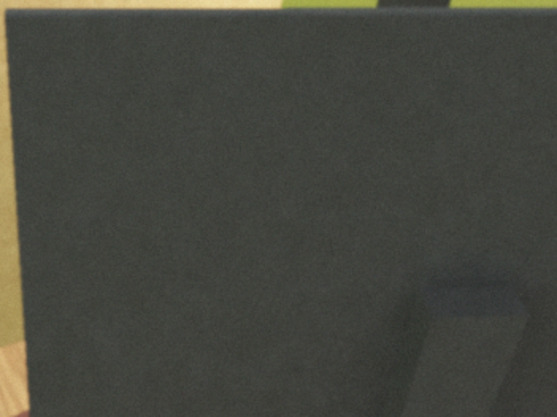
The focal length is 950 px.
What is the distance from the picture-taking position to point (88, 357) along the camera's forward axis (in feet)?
1.787

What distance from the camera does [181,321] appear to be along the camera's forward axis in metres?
0.540

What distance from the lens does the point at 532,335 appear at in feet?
1.969

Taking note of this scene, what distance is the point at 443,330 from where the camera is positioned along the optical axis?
0.545 meters

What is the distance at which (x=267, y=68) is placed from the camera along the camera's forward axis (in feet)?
1.485

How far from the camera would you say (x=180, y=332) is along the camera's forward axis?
0.546m

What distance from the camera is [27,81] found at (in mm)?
431

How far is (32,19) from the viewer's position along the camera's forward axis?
0.413 metres
